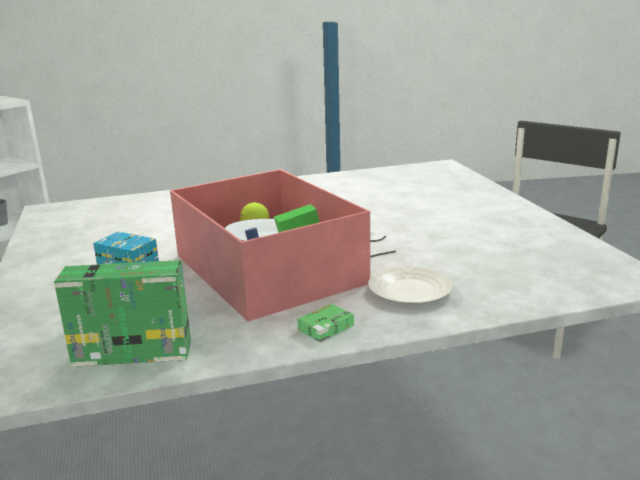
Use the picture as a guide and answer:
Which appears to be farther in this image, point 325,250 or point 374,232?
point 374,232

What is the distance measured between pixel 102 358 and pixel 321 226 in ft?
1.588

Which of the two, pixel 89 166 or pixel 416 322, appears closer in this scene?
pixel 416 322

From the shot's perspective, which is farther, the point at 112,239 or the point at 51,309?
the point at 51,309

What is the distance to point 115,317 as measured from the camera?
1.128 meters

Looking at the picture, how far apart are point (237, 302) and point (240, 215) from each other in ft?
1.080

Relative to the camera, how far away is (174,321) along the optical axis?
44.81 inches

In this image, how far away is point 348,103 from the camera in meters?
4.487

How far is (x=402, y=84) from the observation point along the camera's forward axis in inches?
176.41

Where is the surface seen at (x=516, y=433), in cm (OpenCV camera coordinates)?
(66.8, 65.8, 220.9)

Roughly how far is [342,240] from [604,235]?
9.637ft

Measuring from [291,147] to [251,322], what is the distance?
336.8cm

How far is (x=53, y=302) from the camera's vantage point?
4.579 ft

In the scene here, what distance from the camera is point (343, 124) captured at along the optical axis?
14.890 ft

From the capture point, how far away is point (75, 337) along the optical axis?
113.8 cm

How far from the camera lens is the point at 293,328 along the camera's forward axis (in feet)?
4.144

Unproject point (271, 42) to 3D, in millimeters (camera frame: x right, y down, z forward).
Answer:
(-319, -1301, 4279)

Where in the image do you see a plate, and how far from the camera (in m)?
(410, 284), 1.417 m
